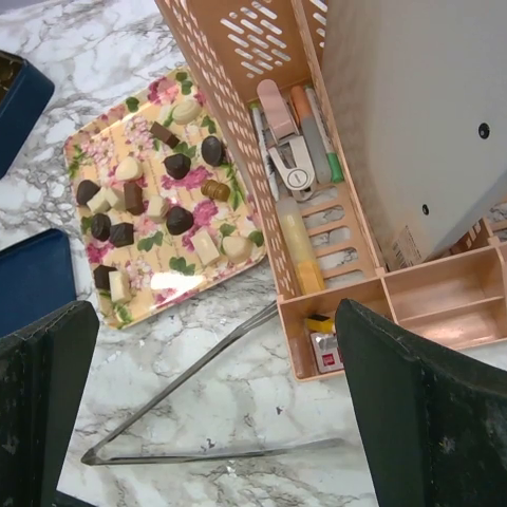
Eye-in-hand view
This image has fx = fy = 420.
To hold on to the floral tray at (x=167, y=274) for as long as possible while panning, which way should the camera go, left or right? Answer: Left
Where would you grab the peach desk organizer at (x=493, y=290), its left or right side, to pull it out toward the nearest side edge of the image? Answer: Right
